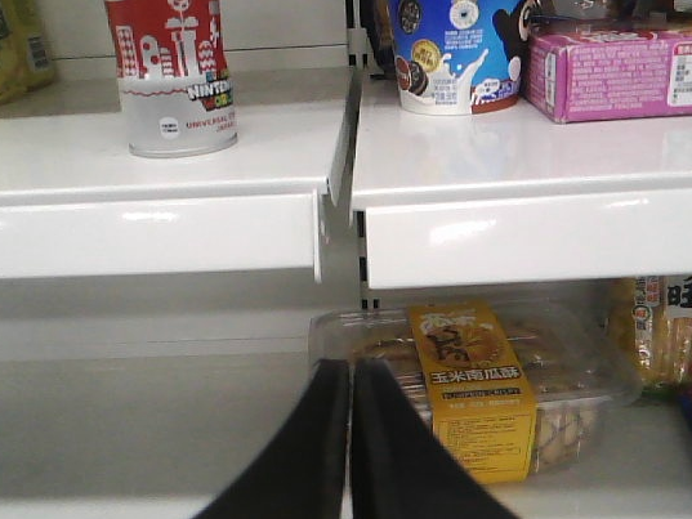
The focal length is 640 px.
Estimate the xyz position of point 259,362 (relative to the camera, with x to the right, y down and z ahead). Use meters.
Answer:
(-0.090, 0.109, 0.665)

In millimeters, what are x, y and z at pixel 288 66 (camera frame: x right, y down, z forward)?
(-51, -172, 558)

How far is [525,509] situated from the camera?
18.62 inches

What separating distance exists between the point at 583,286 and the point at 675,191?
1.419 ft

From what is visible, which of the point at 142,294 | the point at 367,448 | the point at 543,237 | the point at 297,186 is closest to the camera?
the point at 367,448

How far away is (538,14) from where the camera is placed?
434 mm

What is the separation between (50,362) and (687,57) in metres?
0.66

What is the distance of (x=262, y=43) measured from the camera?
1.815 ft

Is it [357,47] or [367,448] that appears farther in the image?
[357,47]

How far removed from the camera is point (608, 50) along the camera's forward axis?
0.28 meters

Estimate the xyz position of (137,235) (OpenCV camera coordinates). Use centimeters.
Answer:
(-8.7, -1.0, 26.3)

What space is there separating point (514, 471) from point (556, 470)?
41 millimetres

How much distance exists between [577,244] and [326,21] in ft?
1.29

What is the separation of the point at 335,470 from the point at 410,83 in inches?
11.83

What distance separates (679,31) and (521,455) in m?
0.32

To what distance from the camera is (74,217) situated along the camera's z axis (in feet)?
0.86

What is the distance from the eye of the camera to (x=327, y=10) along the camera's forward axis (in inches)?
21.32

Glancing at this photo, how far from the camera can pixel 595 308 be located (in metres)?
0.60

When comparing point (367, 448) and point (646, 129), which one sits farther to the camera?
point (646, 129)

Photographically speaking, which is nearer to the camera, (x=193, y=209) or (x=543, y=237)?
(x=543, y=237)

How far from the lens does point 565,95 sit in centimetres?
29.6

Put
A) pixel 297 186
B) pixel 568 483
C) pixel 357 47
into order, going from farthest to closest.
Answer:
pixel 357 47
pixel 568 483
pixel 297 186

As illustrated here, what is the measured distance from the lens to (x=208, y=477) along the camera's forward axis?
52.3 cm
